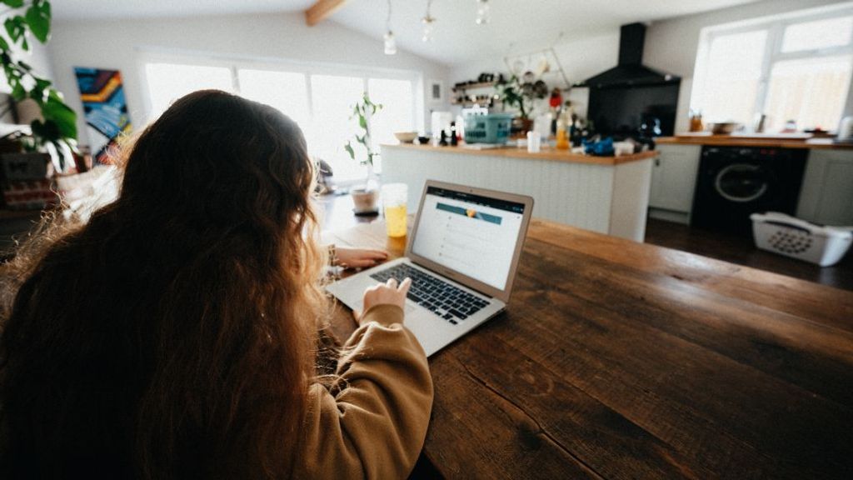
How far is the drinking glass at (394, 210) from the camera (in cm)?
130.3
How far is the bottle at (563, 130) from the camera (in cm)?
274.0
